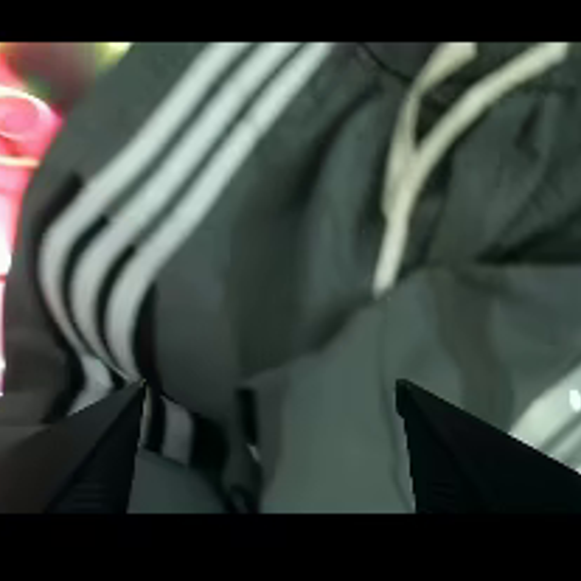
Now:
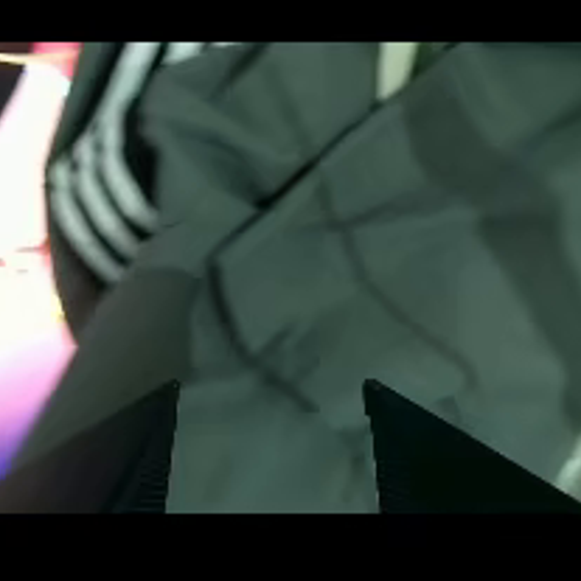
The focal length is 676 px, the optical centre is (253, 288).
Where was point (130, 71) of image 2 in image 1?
[212, 190]
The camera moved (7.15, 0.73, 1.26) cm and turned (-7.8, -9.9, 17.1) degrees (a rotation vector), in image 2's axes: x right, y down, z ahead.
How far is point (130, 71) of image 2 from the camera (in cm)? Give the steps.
Same point in image 1: (212, 190)
Lens distortion: small
With the camera's turn undone = (212, 190) rotated by (7.8, 9.9, -17.1) degrees = (286, 94)
Parallax in x = 286 − 130 = 156 px
Pixels from centre = 286 − 253 = 33 px
Depth = (focal length × move right − pixels from centre × move ahead) / parallax = (676 × 7.15 − 33 × 1.26) / 156 = (4833.4 − 41.58) / 156 = 4791.82 / 156 = 30.7 cm
